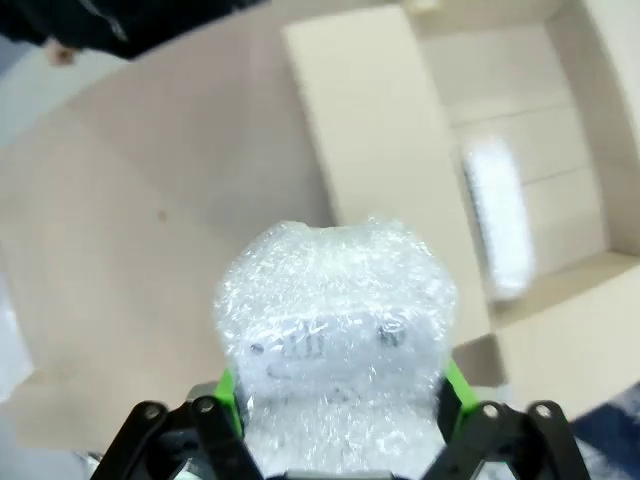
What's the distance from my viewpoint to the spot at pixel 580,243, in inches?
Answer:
16.3 in
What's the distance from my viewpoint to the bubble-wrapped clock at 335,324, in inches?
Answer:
3.9 in
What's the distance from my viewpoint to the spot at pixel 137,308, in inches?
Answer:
18.4 in
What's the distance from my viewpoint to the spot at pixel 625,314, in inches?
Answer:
12.3 in
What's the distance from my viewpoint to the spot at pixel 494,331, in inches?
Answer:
13.2 in
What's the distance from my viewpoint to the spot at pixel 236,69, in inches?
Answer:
16.6 in
